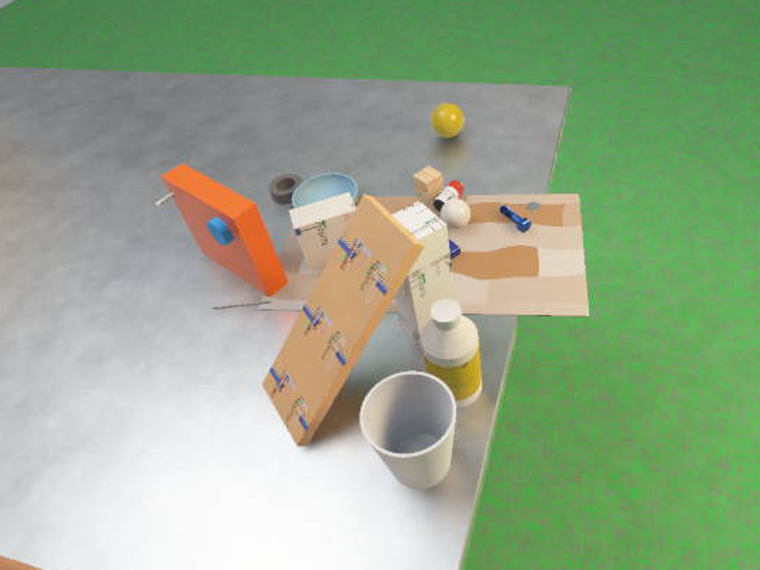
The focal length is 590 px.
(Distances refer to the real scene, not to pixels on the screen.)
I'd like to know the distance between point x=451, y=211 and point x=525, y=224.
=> 10.5 cm
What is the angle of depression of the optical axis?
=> 46 deg
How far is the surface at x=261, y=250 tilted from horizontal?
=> 90 deg
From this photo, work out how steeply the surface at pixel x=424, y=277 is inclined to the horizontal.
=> 90 deg
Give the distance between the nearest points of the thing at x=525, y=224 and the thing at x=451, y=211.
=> 4.5 cm
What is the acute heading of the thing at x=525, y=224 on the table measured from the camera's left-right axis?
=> 60 deg
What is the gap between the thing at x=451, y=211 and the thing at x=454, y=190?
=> 0.7 cm
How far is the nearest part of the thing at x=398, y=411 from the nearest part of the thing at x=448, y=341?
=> 2.3 cm
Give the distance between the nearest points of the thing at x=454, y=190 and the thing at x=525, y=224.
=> 6.9 cm
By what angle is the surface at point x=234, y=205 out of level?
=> 0 deg
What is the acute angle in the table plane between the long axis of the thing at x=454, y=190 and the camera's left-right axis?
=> 55 deg
